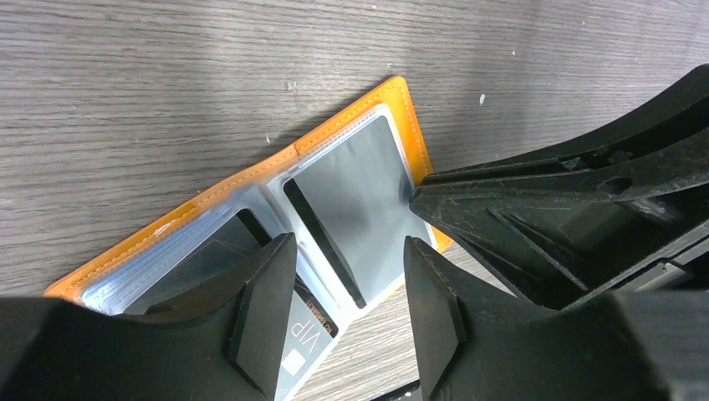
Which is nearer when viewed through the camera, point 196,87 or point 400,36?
point 196,87

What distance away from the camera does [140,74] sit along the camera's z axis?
0.12 m

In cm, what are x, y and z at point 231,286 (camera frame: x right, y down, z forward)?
(-3.1, 2.2, 9.1)

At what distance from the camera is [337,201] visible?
159mm

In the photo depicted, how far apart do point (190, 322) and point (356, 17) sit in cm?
12.6

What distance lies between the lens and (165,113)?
122 mm

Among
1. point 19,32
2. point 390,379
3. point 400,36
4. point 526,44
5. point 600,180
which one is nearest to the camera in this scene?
point 19,32

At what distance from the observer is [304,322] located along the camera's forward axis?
16.5 cm

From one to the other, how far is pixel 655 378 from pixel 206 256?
0.421 ft

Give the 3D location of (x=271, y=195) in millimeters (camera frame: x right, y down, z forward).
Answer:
(-32, -3, 141)

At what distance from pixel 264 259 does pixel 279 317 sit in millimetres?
20

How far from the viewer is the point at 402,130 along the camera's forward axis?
0.17m

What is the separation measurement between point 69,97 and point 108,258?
0.05m

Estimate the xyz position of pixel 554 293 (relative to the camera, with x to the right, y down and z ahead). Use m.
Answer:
(0.085, 0.039, 0.153)

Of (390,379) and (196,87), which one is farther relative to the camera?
(390,379)

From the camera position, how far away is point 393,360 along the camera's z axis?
9.06 inches

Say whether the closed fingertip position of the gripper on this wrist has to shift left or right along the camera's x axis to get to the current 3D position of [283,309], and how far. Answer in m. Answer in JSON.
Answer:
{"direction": "left", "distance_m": 0.021}

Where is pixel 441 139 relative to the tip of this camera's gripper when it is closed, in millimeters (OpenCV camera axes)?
(48, -50, 35)

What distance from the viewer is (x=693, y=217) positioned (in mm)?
115

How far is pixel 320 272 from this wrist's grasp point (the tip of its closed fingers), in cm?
2.3

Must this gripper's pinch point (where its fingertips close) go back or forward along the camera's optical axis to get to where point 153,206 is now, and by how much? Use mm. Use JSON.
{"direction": "back", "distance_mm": 19}

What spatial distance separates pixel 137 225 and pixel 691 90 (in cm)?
20.8

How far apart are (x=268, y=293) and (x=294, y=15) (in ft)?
0.32

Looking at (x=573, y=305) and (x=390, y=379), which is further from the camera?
(x=390, y=379)

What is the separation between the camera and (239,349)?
76 millimetres

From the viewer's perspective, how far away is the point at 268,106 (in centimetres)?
13.7

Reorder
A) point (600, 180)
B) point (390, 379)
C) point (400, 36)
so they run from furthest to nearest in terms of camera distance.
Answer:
point (390, 379)
point (400, 36)
point (600, 180)
